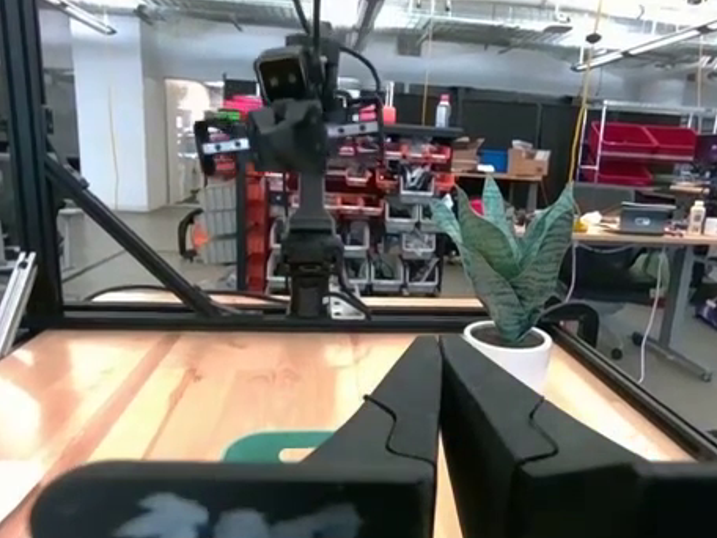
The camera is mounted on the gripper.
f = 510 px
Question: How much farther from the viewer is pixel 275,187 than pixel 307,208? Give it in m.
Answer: around 1.94 m

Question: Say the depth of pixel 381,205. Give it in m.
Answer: around 2.36 m

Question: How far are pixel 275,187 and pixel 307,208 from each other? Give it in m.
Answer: around 2.00 m

